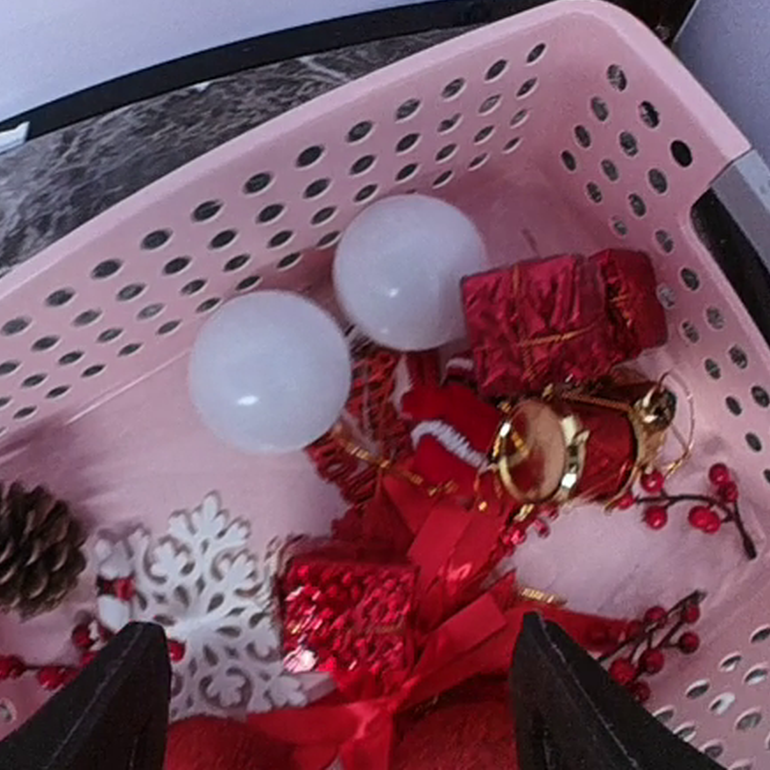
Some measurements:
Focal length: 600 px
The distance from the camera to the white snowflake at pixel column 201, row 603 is 18.2 cm.
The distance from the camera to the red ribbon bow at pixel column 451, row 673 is 16.3 cm.
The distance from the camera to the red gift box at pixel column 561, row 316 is 14.7 cm.
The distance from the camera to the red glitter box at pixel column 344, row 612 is 14.7 cm.
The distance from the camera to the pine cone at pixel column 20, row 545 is 16.2 cm.
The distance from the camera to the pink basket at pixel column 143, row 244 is 15.0 cm.
